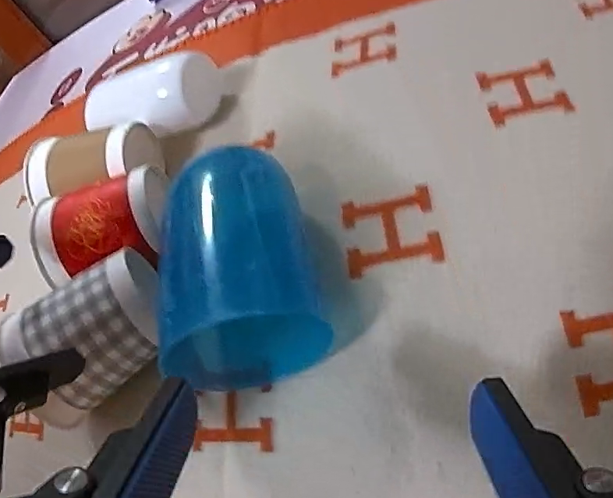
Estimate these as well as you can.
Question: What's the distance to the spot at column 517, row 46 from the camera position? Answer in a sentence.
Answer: The spot at column 517, row 46 has a depth from the camera of 249 millimetres.

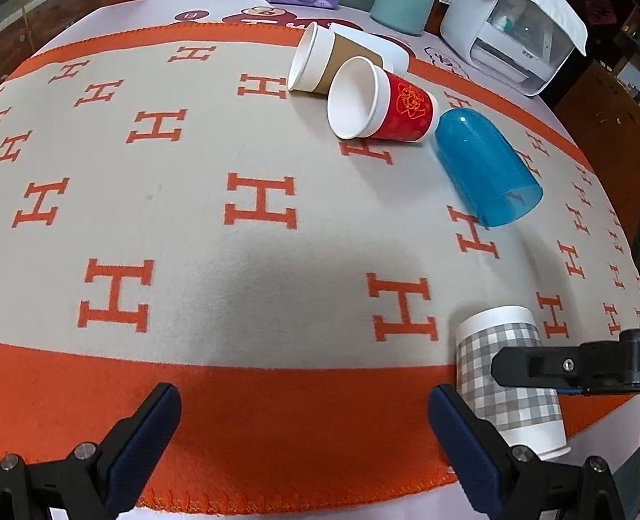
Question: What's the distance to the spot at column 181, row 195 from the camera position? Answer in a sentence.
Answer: The spot at column 181, row 195 has a depth from the camera of 188 millimetres.

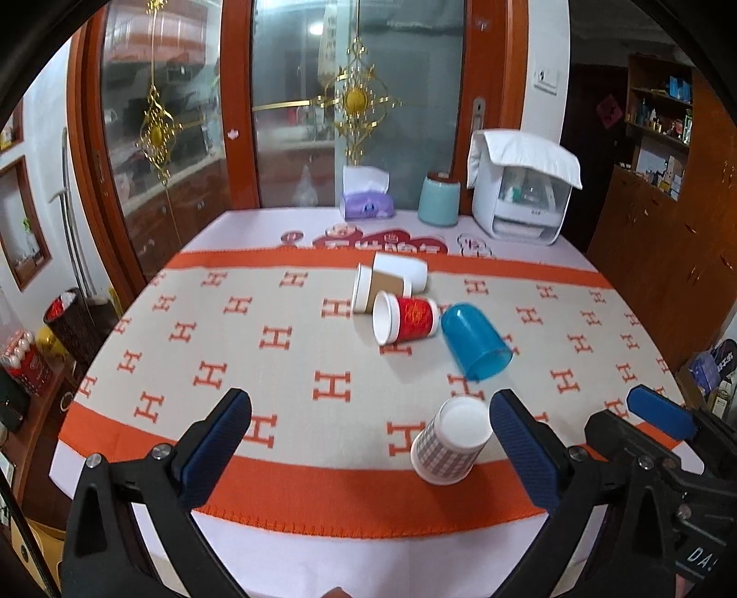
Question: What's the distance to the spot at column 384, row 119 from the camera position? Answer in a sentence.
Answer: The spot at column 384, row 119 has a depth from the camera of 667 millimetres.

